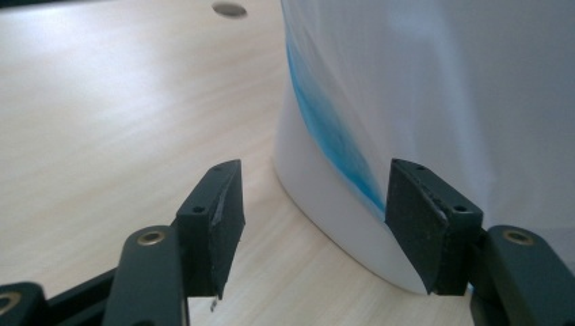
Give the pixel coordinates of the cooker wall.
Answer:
(434, 102)

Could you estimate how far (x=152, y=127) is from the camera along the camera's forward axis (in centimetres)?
24.7

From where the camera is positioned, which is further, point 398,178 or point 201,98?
point 201,98

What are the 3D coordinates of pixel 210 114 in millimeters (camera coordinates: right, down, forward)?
(-70, -44, 270)

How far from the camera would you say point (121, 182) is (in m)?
0.208

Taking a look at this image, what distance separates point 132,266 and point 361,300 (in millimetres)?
166

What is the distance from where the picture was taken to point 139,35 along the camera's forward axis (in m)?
0.329

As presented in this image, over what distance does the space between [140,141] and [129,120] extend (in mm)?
27

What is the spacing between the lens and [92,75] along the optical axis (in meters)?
0.273

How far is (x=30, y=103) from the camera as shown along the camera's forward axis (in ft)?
0.776

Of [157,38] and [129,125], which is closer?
[129,125]

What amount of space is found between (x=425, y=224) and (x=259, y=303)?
5.03 inches

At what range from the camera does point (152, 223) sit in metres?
0.193

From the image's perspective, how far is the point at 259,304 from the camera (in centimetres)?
17.4

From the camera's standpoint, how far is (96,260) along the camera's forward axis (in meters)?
0.172

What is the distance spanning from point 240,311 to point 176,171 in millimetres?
111

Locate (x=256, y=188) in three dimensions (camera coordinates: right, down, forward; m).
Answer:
(-0.024, 0.019, 0.228)

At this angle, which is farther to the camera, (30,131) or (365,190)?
(30,131)
